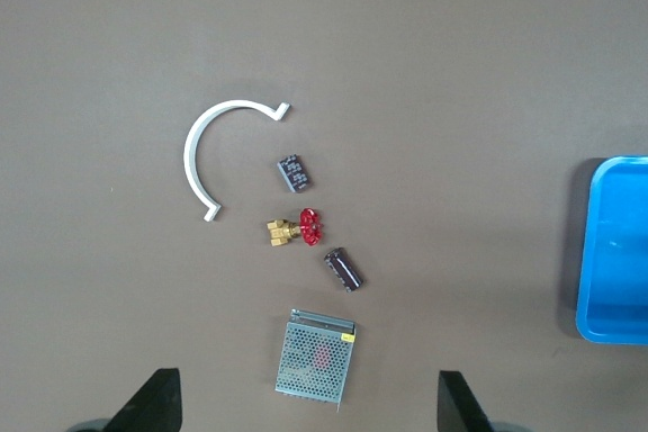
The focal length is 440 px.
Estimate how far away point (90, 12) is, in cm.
60.2
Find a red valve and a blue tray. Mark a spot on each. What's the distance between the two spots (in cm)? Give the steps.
Red valve: at (312, 227), depth ≈ 59.5 cm
Blue tray: at (637, 272), depth ≈ 62.7 cm
Difference across the image ≈ 47.4 cm
Depth difference = 62.7 - 59.5 = 3.2 cm
Distance = sqrt(difference across the image^2 + depth difference^2) = sqrt(47.4^2 + 3.2^2) = 47.5 cm
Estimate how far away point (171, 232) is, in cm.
64.7
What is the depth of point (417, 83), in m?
0.601
